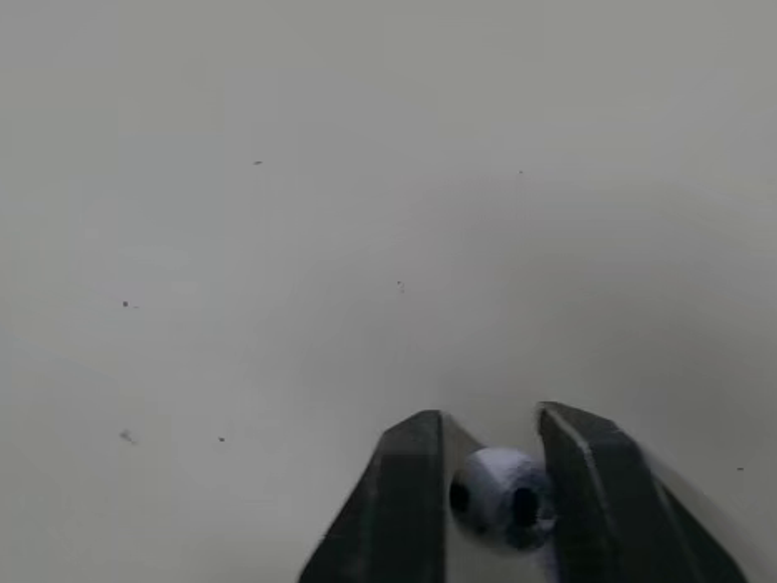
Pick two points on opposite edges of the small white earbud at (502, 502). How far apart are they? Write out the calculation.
Physical size: about 1.4 cm
Edges: (495, 546), (511, 448)
Size in the image = sqrt((511 - 495)^2 + (546 - 448)^2) = 99 px
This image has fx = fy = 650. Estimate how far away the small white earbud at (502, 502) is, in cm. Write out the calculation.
Distance = focal length * physical size / size in the image = 650 * 1.4 / 99 = 9.2 cm
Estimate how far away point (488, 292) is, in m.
0.110
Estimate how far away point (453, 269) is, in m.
0.111
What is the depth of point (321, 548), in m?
0.071
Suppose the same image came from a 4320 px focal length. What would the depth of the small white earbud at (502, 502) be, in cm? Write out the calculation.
Distance = focal length * physical size / size in the image = 4320 * 1.4 / 99 = 61.1 cm
